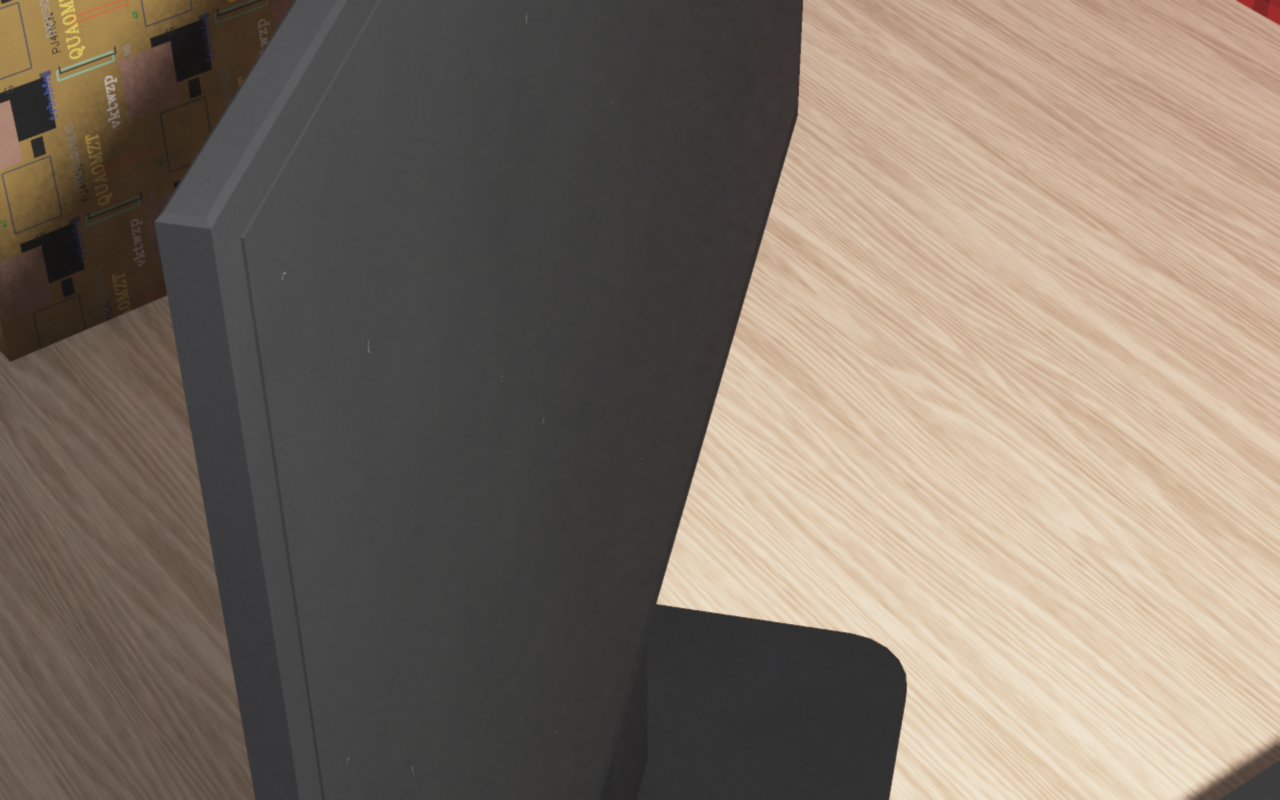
3D dist the surface at [97, 322] to the surface at [742, 360] (millimeters) = 301
estimated depth of the surface at [297, 616] (millimeters) = 369
the surface at [65, 113] distance from lens (millimeters) = 1004
the surface at [739, 619] / the surface at [51, 302] distance (millimeters) = 362
the surface at [739, 619] depth value (millimeters) = 917
the surface at [742, 360] z-depth (millimeters) = 1056
real distance the surface at [192, 70] to the surface at [297, 616] (millimeters) = 704
the surface at [192, 70] depth value (millimeters) = 1034
